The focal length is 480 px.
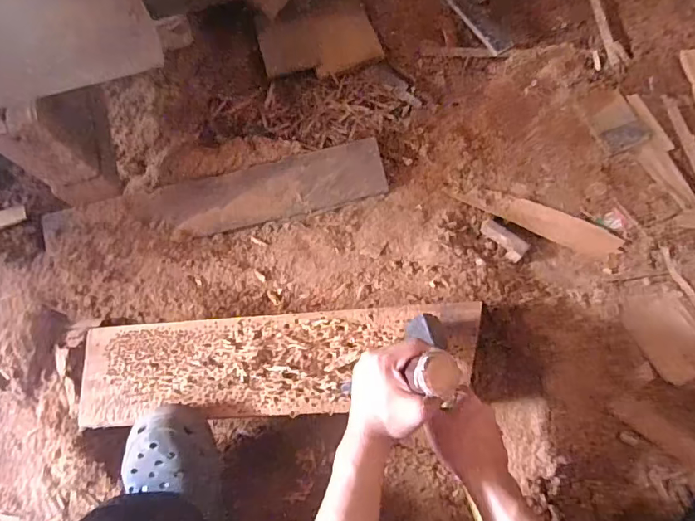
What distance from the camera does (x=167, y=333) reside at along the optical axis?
617mm

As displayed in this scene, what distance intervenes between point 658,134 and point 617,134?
0.059 meters

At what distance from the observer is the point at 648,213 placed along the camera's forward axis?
0.698m

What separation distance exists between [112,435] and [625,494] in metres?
0.672

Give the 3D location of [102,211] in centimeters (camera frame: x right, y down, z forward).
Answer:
(-34.5, -7.0, 67.8)

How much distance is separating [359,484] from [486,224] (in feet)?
1.390

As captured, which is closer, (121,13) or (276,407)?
(121,13)

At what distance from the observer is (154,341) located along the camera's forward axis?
24.18 inches

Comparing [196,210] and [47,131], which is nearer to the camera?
[47,131]

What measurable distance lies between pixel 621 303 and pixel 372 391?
433 mm

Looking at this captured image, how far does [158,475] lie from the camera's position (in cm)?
53.3

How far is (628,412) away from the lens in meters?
0.654

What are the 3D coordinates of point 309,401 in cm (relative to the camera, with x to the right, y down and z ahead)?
(-4.6, 17.2, 58.4)

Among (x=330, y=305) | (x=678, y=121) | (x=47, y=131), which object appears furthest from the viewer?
(x=678, y=121)

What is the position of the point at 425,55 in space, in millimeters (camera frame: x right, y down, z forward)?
(129, -337, 794)

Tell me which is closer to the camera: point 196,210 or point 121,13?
point 121,13

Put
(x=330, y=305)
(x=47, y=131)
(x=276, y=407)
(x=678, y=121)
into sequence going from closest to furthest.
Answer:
(x=47, y=131), (x=276, y=407), (x=330, y=305), (x=678, y=121)

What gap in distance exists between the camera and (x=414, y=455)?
614 mm

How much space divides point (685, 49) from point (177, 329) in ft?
2.957

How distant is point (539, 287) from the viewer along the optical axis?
0.669 meters

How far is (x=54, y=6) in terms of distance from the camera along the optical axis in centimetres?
39.1

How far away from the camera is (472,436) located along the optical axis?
47.2 centimetres

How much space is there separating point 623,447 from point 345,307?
1.371ft
